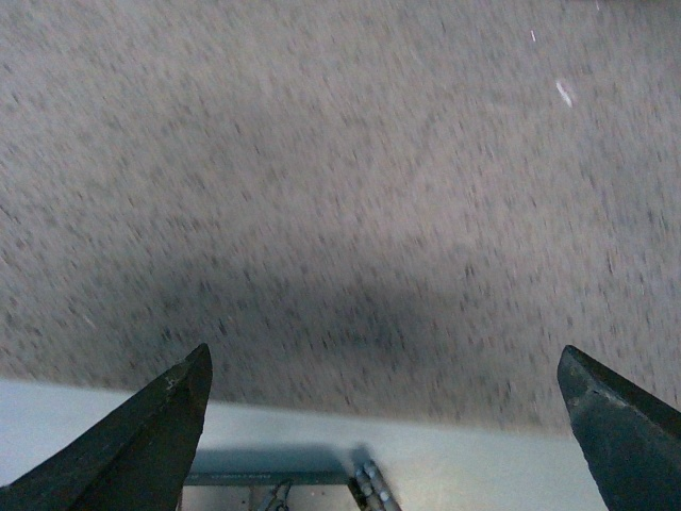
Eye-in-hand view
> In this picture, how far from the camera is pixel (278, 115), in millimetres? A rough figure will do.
205
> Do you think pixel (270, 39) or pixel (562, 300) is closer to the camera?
pixel (562, 300)
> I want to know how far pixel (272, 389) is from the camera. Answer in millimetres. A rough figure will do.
172
